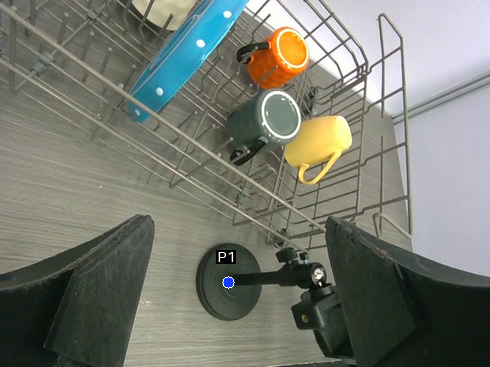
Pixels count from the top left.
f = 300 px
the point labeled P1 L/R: Left.
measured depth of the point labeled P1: 0.44 metres.
